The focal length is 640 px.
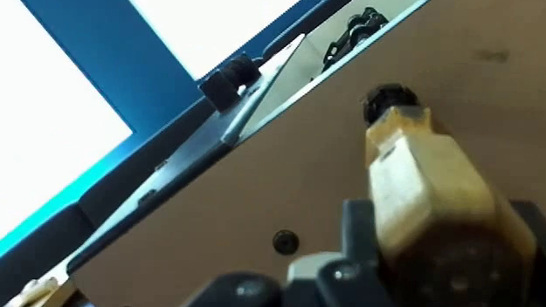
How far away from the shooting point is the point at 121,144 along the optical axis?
3.420 metres

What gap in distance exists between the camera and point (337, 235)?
0.342 meters

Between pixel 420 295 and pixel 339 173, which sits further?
pixel 339 173

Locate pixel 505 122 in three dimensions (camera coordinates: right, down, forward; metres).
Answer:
(0.119, -0.016, 0.320)

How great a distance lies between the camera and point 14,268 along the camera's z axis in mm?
2537

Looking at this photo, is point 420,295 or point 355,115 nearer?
point 420,295

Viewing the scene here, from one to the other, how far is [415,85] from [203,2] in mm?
3021

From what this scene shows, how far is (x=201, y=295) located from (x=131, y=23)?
3.298 meters

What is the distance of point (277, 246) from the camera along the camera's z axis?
0.345 m

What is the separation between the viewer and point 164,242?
352 mm

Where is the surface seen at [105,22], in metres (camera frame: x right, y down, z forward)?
(-0.828, -0.652, 3.278)

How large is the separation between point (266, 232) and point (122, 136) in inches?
124.77

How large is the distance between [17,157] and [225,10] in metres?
1.351

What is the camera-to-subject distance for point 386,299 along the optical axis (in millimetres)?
115

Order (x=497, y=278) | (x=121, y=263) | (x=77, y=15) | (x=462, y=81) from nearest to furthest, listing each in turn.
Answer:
(x=497, y=278)
(x=462, y=81)
(x=121, y=263)
(x=77, y=15)

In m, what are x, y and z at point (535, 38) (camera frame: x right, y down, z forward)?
(0.129, -0.057, 0.309)

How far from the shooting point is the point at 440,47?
1.029 ft

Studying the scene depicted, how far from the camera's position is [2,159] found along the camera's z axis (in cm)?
349.4

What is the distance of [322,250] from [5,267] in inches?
97.08

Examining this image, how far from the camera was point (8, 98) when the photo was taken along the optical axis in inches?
134.18

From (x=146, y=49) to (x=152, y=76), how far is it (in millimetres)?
138

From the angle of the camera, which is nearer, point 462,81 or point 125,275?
point 462,81

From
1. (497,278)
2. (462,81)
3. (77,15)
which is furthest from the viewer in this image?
(77,15)
